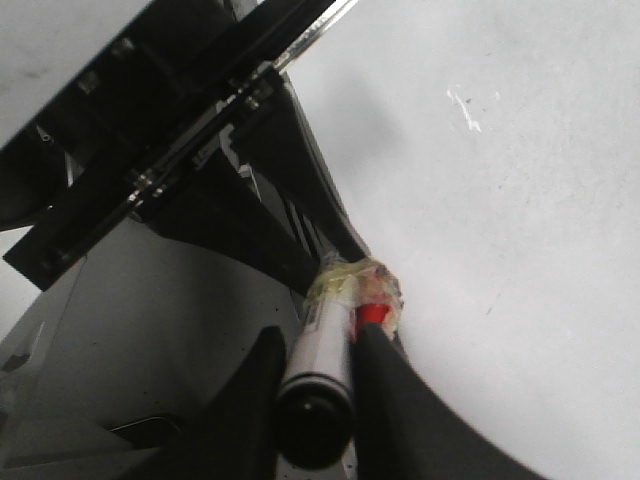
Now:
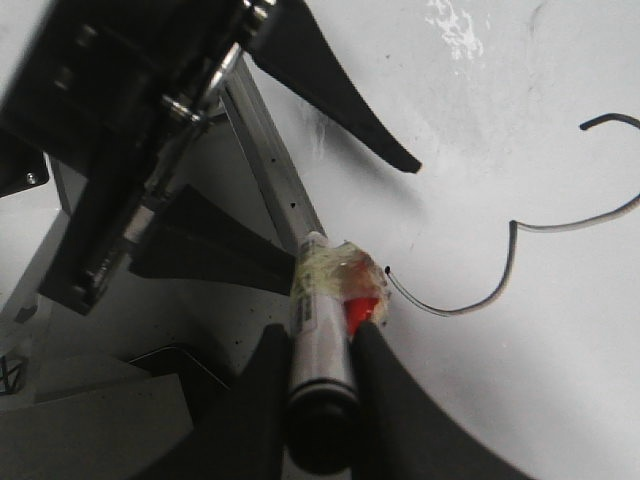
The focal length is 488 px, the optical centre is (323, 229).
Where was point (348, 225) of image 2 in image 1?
[408, 282]
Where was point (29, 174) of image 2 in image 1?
[50, 206]
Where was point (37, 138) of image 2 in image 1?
moved
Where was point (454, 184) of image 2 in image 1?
[547, 240]
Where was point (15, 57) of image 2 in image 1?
moved
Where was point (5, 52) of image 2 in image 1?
moved
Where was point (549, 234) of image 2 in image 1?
out of view
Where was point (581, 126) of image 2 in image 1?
out of view
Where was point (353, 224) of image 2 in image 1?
[414, 281]
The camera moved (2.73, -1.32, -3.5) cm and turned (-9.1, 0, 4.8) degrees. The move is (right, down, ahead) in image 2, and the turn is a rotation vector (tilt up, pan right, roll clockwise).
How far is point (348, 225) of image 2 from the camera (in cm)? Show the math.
Match in image 1: (408, 282)
Lens distortion: small
Without the rotation = (408, 282) rotated by (9.1, 0, -4.8) degrees = (409, 197)
Disparity in x = 409 - 348 = 61 px
Pixels from centre = 409 - 323 = 86 px
Depth = (focal length * move right - pixels from centre * move ahead) / disparity = (488 * 2.73 - 86 * (-3.5)) / 61 = (1332.24 - (-301)) / 61 = 1633.24 / 61 = 26.8 cm
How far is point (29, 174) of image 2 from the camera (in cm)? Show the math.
Match in image 1: (50, 206)
Lens distortion: small
Without the rotation = (50, 206) rotated by (9.1, 0, -4.8) degrees = (41, 151)
Disparity in y = 151 - 174 = -23 px
Pixels from centre = 151 - 229 = -78 px
Depth = (focal length * move down - pixels from centre * move ahead) / disparity = (488 * (-1.32) - (-78) * (-3.5)) / (-23) = (-644.16 - 273) / (-23) = -917.16 / (-23) = 39.9 cm
